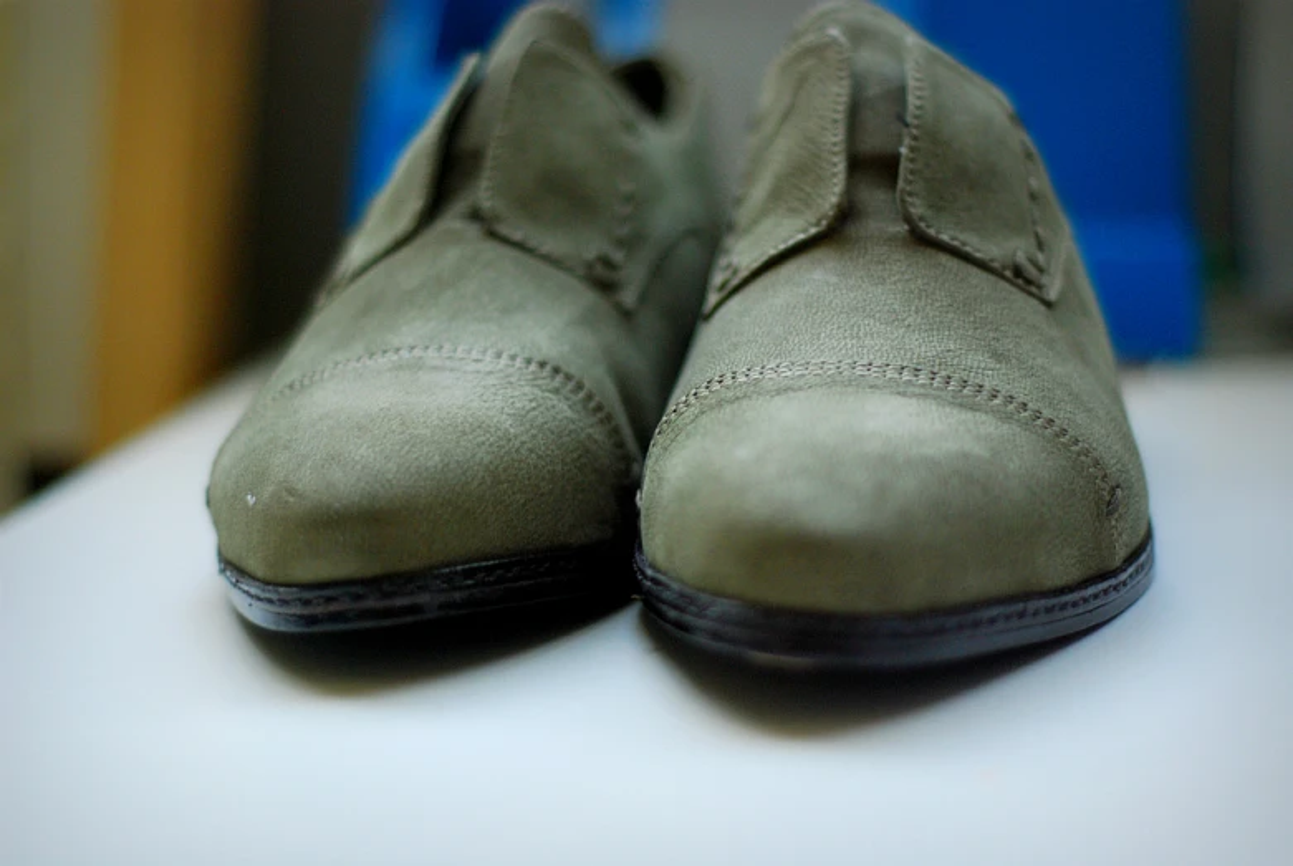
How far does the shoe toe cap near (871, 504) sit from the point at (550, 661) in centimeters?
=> 8.0 cm
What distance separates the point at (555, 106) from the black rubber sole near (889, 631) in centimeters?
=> 19.1 cm
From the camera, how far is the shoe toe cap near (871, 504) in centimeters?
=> 32.9 cm
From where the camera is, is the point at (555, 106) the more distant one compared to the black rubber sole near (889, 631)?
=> Yes
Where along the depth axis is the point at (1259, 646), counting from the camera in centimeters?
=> 36.7 cm
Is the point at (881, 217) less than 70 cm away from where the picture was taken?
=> Yes
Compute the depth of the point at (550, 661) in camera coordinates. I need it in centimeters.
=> 36.8 cm
